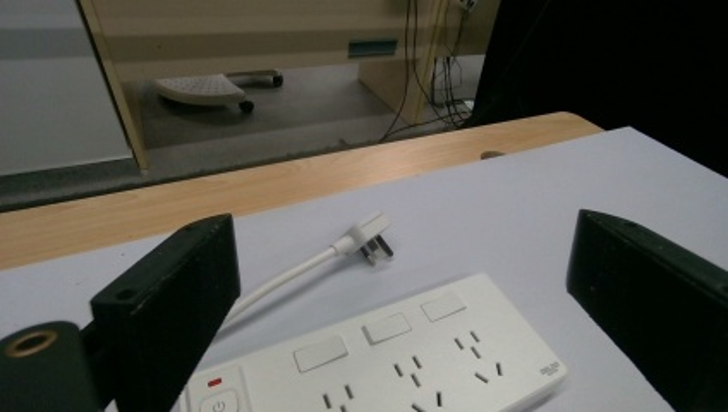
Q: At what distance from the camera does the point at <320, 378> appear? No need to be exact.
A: Looks like 8 inches.
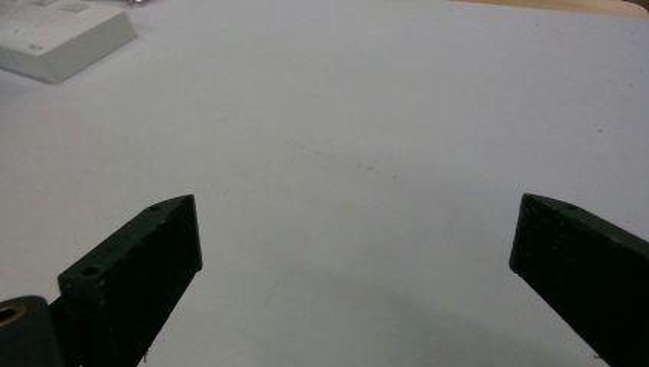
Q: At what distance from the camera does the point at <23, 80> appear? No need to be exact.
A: Looks like 11 inches.
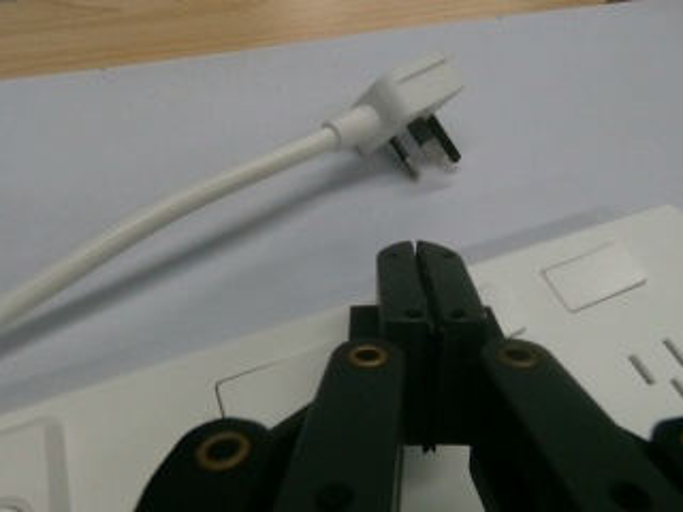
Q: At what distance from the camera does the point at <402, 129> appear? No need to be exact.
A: Looks like 6 inches.
